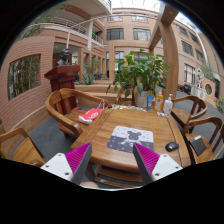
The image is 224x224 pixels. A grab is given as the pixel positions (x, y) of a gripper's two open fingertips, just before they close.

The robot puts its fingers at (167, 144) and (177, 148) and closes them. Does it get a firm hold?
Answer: No

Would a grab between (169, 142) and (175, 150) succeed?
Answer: Yes

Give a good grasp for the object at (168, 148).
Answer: [[168, 142], [174, 151]]

